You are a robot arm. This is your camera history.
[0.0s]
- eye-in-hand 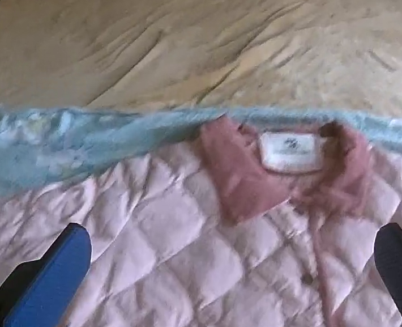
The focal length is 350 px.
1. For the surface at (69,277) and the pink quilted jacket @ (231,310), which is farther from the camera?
the pink quilted jacket @ (231,310)
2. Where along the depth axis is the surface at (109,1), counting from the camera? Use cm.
102.3 centimetres
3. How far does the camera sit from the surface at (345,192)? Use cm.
42.0 centimetres
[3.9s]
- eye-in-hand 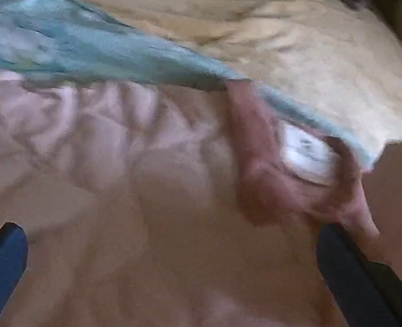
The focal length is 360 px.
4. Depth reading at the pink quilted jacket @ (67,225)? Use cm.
22.1 centimetres
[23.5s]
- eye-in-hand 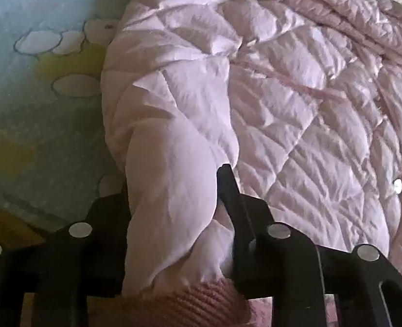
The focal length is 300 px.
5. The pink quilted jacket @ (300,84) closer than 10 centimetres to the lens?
no
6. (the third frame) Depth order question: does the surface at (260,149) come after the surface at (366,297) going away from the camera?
yes
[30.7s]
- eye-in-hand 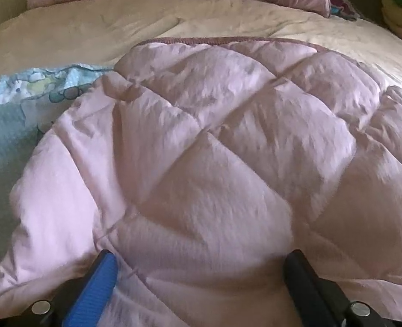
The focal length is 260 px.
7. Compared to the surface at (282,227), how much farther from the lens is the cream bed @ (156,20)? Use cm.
48.1 centimetres
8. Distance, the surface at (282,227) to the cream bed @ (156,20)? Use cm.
63.6 centimetres
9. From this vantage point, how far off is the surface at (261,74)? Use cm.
17.0 centimetres
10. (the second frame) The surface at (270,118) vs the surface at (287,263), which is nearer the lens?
the surface at (287,263)
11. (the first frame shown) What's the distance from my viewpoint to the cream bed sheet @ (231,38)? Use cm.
79.0 centimetres
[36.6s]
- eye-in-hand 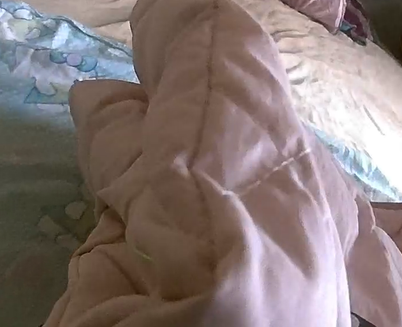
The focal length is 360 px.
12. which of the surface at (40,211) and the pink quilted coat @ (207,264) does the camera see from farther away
the surface at (40,211)
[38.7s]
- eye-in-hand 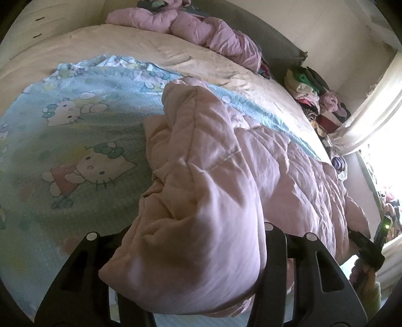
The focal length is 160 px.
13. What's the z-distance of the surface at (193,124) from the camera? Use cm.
8.6 centimetres
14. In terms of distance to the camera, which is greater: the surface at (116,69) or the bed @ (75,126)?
the surface at (116,69)
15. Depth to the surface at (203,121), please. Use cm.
8.6 centimetres
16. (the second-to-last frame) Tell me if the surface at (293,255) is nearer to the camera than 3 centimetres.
no
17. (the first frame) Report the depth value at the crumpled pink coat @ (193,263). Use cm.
37.6 centimetres
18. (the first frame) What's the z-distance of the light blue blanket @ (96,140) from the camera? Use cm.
51.7 centimetres
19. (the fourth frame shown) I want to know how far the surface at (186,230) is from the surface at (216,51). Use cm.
13.7 centimetres
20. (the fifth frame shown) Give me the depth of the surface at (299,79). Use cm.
68.5 centimetres
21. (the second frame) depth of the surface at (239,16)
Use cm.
61.5 centimetres
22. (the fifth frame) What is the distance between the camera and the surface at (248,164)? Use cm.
7.7 centimetres
